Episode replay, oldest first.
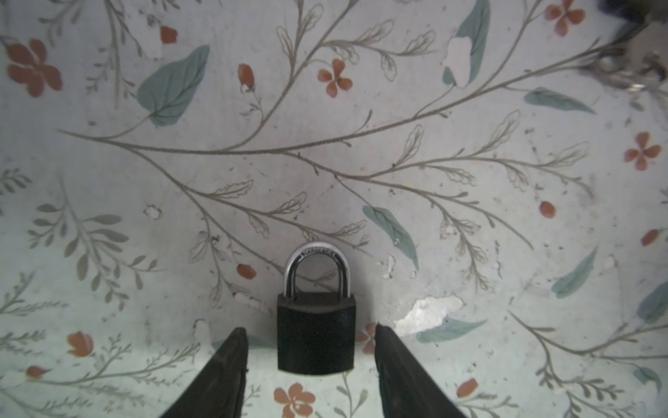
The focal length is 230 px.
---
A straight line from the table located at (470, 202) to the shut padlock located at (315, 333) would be 0.080 m long.
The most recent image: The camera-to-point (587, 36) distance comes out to 0.087 m.
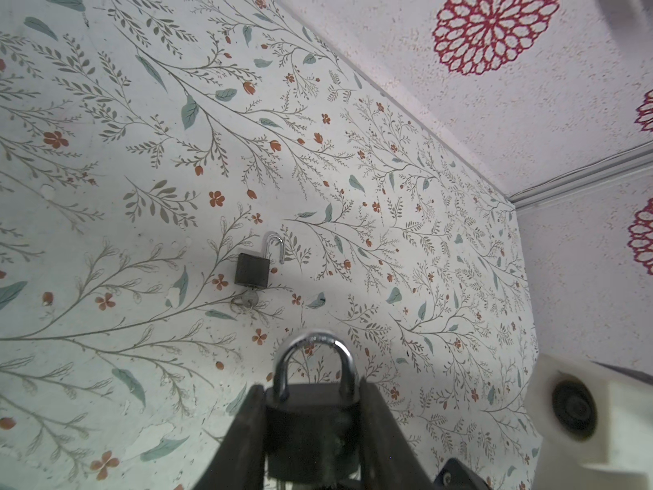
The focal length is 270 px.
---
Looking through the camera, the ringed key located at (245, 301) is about 0.261 m away.
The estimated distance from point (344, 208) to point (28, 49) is 0.331 m.
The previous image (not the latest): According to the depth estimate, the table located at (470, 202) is 0.096 m from the camera.
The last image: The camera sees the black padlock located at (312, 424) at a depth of 0.083 m.
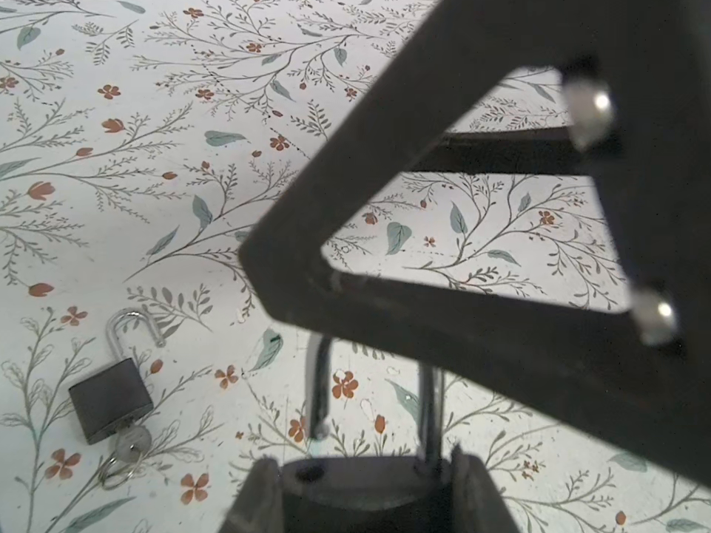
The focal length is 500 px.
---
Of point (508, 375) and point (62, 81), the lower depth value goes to point (508, 375).
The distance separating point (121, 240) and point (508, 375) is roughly 0.314 m.
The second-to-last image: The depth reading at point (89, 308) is 0.197 m.
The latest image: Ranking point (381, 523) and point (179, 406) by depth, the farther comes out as point (179, 406).
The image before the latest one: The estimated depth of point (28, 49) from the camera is 0.212 m.
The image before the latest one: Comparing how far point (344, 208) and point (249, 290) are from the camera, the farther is point (344, 208).
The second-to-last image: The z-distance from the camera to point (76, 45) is 0.234 m.
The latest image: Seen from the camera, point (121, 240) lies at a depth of 0.329 m.
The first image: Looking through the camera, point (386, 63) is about 0.087 m away.
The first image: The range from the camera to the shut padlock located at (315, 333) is 0.091 m.
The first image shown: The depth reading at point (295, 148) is 0.091 m.
